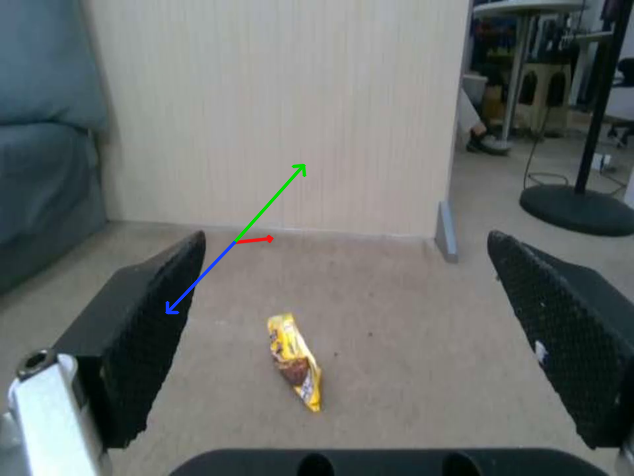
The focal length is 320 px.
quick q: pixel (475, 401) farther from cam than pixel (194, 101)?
no
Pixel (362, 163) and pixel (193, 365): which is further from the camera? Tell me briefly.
For pixel (362, 163) versus pixel (193, 365), the deeper object is pixel (362, 163).
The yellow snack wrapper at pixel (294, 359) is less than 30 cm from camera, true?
no
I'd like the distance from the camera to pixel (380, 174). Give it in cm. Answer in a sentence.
Seen from the camera, pixel (380, 174) lies at a depth of 110.0 cm.
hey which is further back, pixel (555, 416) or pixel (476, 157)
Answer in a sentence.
Of pixel (555, 416) and pixel (476, 157), the more remote from the camera is pixel (476, 157).
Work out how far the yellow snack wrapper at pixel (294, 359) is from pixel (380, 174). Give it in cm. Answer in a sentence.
The straight-line distance between the yellow snack wrapper at pixel (294, 359) and pixel (380, 174) is 63.2 cm.
